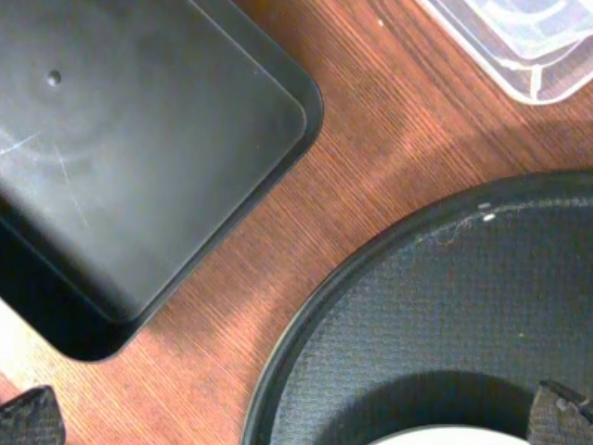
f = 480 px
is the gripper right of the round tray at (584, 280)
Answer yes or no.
No.

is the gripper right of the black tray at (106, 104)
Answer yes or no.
Yes.

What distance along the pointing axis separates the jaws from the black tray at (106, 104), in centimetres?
20.4 cm.

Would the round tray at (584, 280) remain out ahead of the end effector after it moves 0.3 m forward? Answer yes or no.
No.

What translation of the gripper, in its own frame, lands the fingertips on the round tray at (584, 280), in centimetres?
Right: 15.6 cm; down: 6.4 cm; forward: 15.6 cm.

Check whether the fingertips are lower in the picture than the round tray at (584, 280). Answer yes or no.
Yes.

